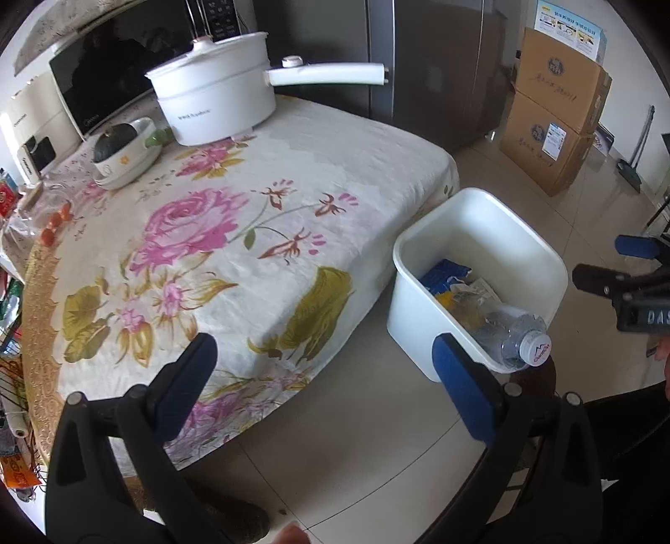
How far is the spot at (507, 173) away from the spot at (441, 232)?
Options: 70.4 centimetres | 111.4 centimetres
70.4 centimetres
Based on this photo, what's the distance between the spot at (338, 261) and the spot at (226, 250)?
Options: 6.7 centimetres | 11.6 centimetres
11.6 centimetres
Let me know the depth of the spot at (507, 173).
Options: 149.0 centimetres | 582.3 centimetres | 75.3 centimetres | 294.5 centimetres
75.3 centimetres
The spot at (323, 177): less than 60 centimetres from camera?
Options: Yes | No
Yes
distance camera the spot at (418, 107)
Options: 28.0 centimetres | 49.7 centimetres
49.7 centimetres
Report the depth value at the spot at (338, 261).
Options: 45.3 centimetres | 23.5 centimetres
23.5 centimetres
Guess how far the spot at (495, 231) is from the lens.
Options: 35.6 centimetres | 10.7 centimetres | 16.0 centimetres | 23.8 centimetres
35.6 centimetres
